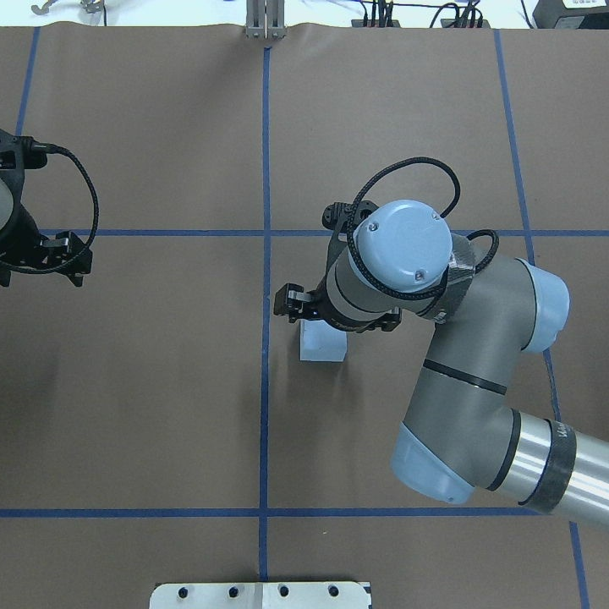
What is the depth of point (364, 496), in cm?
76.5
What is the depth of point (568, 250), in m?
0.895
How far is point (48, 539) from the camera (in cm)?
74.0
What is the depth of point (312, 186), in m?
0.930
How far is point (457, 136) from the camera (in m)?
0.970
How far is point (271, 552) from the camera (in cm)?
73.9
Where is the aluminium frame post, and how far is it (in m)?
(265, 19), 0.991 m
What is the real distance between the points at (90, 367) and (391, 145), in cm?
57.7
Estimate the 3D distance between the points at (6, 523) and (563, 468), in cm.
64.9
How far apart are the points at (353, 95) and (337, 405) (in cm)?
52.3
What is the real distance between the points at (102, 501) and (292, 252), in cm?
43.2
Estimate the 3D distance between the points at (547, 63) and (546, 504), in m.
0.822
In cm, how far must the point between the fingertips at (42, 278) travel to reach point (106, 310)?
12.7
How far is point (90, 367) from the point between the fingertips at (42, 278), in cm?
14.8
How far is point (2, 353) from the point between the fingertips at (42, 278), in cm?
15.9
